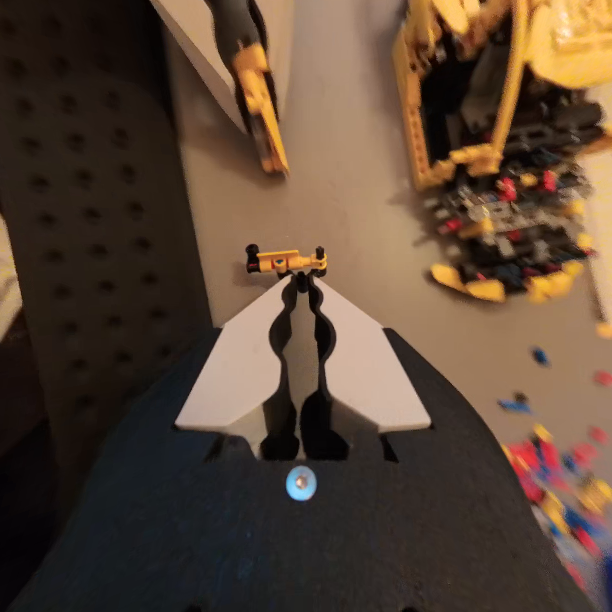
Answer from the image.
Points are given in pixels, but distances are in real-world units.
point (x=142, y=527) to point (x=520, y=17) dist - 228 millimeters
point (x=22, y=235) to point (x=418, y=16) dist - 260 millimeters
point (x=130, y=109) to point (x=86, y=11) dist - 57 millimeters
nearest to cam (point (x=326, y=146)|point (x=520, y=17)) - point (x=520, y=17)
